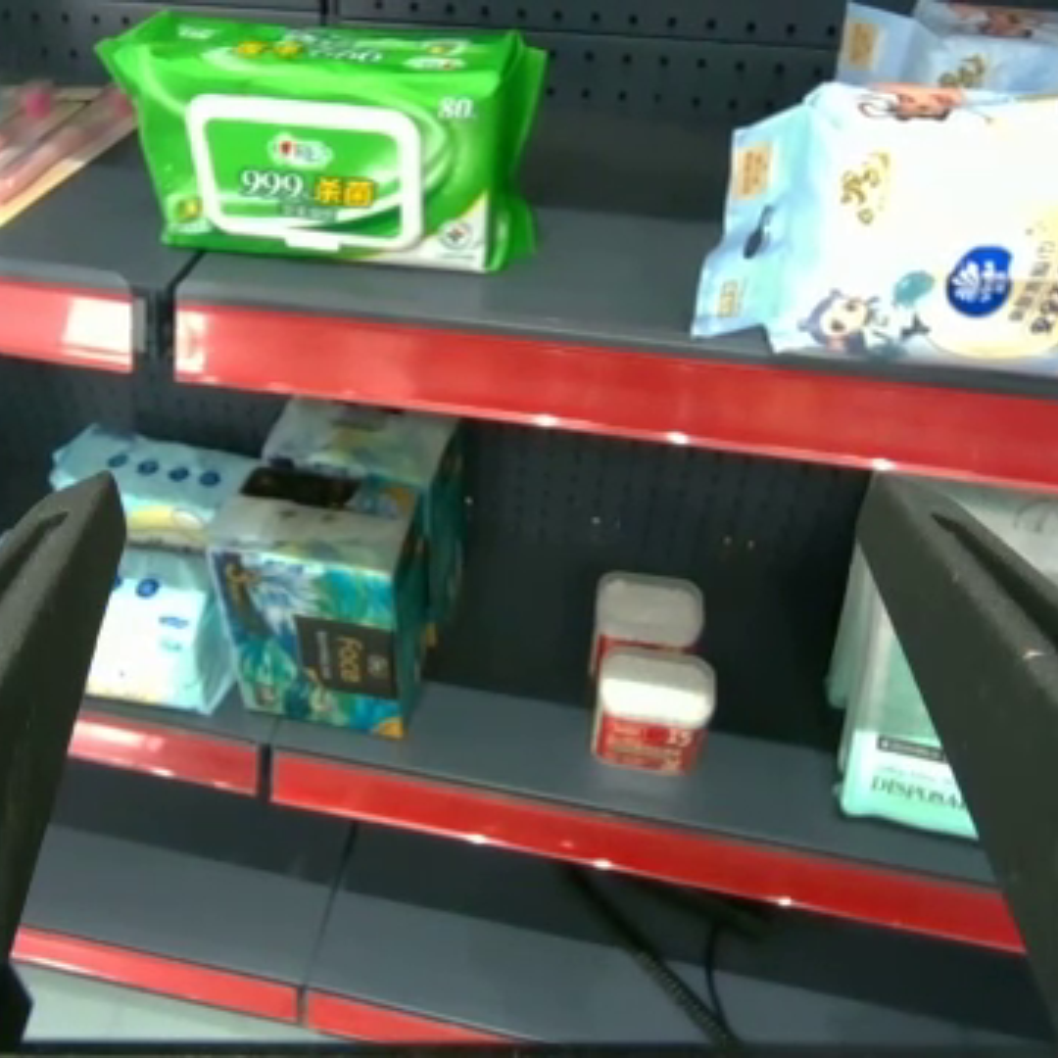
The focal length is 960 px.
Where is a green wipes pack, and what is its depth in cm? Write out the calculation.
Location: (330, 136)
Endpoints: (143, 130), (518, 153)
Span in pixels = √((518 − 143)² + (153 − 130)²) = 376 px
Actual span ≈ 18.3 cm
Depth = focal length × actual span ÷ span in pixels = 960 × 18.3 ÷ 376 = 46.7 cm
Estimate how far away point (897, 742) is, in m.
0.686
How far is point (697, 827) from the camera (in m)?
0.688
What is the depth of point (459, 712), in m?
0.757
